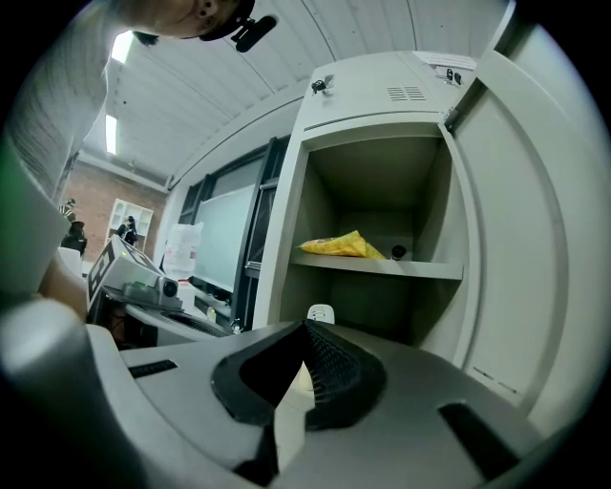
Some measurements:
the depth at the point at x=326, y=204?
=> The point at x=326, y=204 sits about 45.4 cm away.
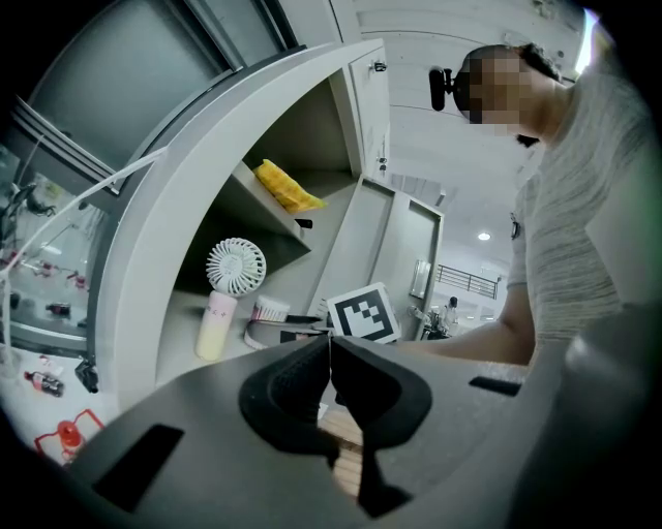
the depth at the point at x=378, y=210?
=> The point at x=378, y=210 sits about 36.3 cm away.
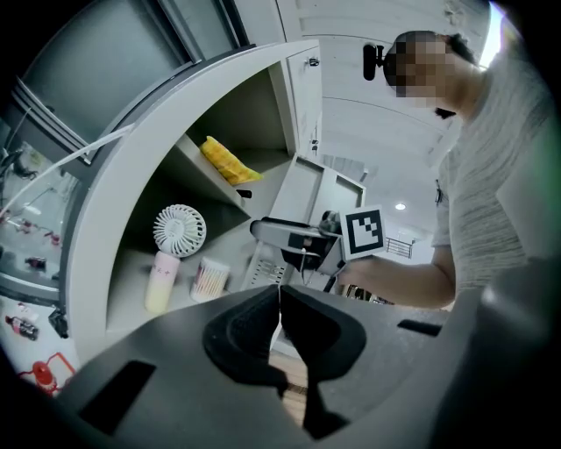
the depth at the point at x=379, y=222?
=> The point at x=379, y=222 sits about 15.2 cm away.
